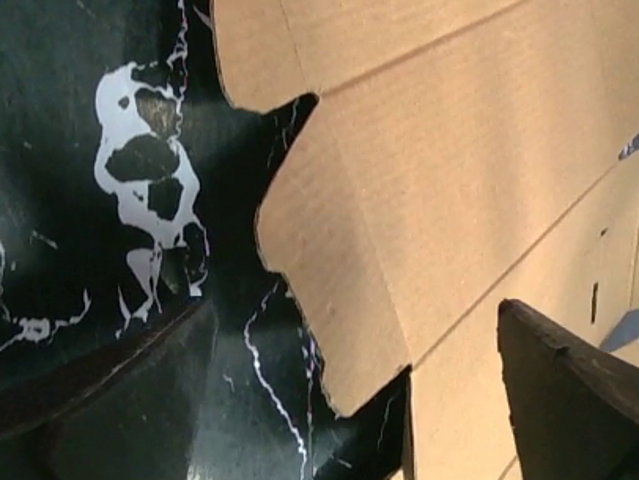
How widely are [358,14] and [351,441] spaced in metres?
0.14

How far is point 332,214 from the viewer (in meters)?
0.17

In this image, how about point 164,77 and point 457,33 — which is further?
point 457,33

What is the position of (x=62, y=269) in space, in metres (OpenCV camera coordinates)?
(-0.055, 0.006, 0.135)

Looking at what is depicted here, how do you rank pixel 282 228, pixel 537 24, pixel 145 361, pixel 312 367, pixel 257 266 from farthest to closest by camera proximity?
pixel 537 24 > pixel 312 367 > pixel 257 266 > pixel 282 228 > pixel 145 361

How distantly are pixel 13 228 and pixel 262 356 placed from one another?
3.11 inches

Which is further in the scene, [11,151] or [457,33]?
[457,33]

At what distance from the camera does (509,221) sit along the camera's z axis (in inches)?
9.28

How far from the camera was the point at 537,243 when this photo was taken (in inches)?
10.08

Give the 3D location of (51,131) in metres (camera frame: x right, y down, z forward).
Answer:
(-0.055, -0.022, 0.128)

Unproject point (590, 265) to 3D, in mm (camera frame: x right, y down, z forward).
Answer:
(149, 14, 327)

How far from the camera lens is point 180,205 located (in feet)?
0.50

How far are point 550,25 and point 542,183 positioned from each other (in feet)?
0.21

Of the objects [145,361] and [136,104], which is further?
[136,104]

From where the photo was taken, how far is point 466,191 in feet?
0.70

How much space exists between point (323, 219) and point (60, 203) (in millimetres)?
63

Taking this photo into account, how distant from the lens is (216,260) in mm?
163

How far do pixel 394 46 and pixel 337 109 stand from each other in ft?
0.11

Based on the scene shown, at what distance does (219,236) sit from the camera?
0.16m

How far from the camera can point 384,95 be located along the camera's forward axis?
184 millimetres

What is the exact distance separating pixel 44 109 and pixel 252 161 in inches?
2.12

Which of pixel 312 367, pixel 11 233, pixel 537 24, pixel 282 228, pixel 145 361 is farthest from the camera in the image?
pixel 537 24

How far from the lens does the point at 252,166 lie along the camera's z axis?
0.541 ft
